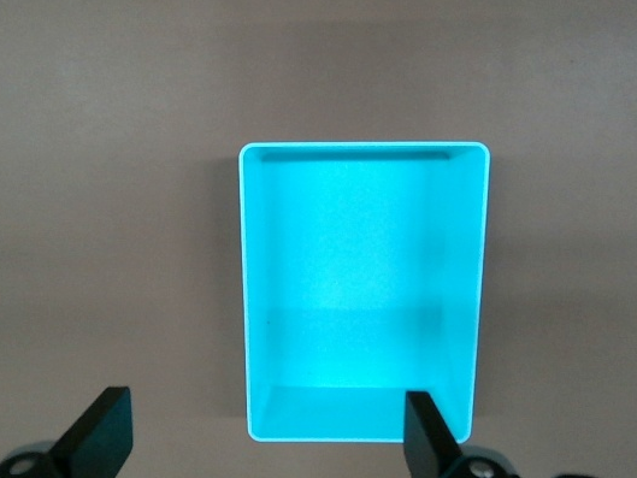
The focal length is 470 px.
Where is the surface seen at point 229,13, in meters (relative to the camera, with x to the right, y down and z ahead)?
(-0.101, -0.255, 0.517)

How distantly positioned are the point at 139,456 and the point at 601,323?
2.044 feet

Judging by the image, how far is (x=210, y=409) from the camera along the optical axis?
1.997 feet

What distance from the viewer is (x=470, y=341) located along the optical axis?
0.502 m

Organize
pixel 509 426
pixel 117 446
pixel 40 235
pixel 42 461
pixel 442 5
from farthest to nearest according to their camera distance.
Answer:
1. pixel 509 426
2. pixel 40 235
3. pixel 442 5
4. pixel 117 446
5. pixel 42 461

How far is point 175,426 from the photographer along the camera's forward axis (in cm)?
61.4

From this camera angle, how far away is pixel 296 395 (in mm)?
577

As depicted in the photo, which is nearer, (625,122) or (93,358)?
(625,122)

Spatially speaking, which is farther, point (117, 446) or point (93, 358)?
point (93, 358)

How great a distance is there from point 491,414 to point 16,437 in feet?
2.083

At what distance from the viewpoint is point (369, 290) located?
0.573m

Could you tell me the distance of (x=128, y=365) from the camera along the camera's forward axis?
597 mm

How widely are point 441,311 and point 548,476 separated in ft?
0.906

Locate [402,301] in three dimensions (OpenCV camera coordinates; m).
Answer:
(0.103, 0.076, 0.575)

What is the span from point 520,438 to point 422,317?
215mm

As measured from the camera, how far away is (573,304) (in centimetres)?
58.0

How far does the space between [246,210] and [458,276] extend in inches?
9.76

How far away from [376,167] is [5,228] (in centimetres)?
46.3

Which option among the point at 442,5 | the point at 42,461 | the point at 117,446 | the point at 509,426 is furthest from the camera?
the point at 509,426

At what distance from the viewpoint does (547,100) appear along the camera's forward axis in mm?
535

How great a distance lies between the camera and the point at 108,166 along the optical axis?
549mm

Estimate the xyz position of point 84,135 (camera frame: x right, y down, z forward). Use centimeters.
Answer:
(-27.9, -12.4, 54.2)

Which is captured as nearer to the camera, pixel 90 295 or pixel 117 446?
pixel 117 446
